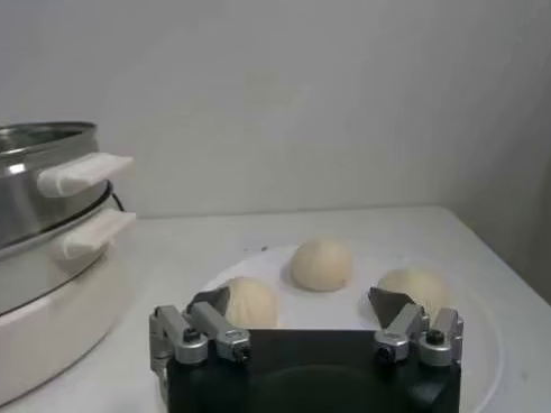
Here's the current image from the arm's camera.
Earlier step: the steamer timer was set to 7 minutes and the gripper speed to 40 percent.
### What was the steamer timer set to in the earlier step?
7 minutes

### Say how much deeper the surface at <319, 25> sits than the surface at <471, 275>. Measure in centimetres.
10.1 centimetres

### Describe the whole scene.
A white table stands against a plain, light grey wall. On the left is a stacked metal steamer with white handles, and in front of the camera is a white plate holding three smooth, cream-coloured buns. The gripper's two metal fingers with dark tips reach in from the bottom of the view.

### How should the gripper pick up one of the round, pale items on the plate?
Close the fingers gently around its sides so the soft surface isn't squashed.

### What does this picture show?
A two-fingered gripper is held over a white plate with three pale, round buns on it, next to a metal steamer.

### Say the depth of the surface at <479, 213>. Measure in centimetres.
71.7 centimetres

### Between the buns at pixel <321, 264> and the surface at <52, 253>, which is further from where the shot was taken?
the buns at pixel <321, 264>

